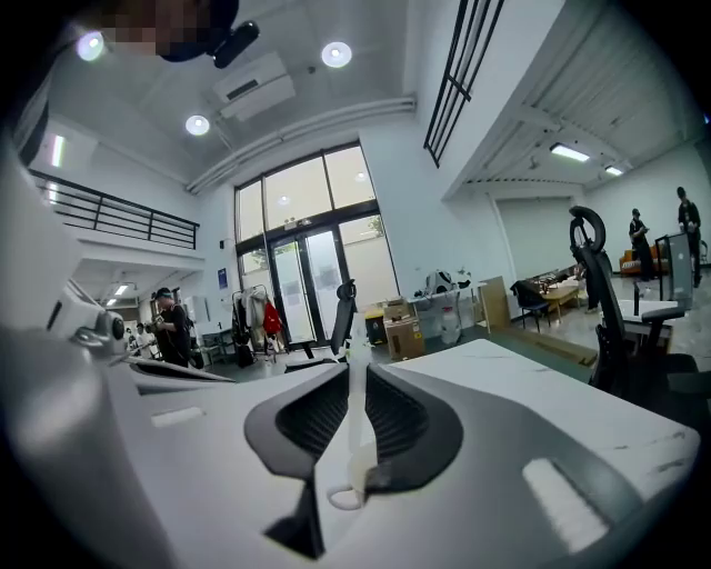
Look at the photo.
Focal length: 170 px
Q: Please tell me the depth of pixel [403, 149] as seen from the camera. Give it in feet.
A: 9.4
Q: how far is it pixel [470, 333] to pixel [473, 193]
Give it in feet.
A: 8.5
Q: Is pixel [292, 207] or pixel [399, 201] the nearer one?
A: pixel [399, 201]
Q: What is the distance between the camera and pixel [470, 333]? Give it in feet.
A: 7.3
